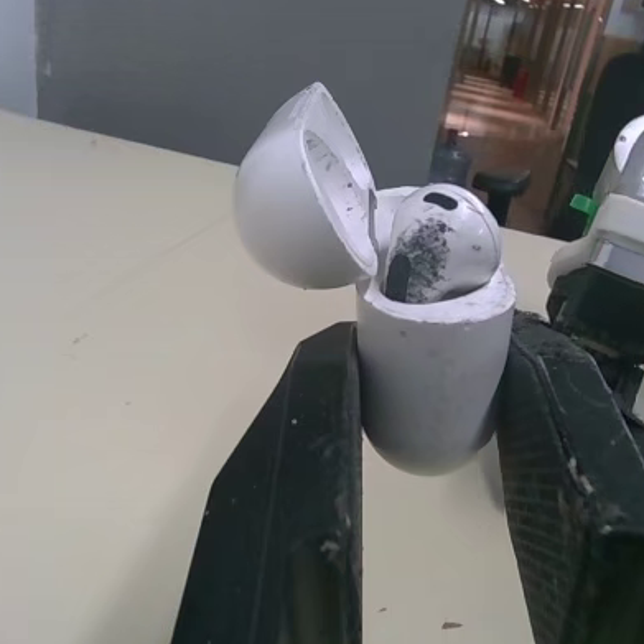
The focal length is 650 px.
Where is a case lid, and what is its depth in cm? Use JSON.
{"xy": [305, 190], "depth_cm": 7.0}
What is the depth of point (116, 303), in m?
0.368
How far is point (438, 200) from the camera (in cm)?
8.0
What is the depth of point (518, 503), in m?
0.075
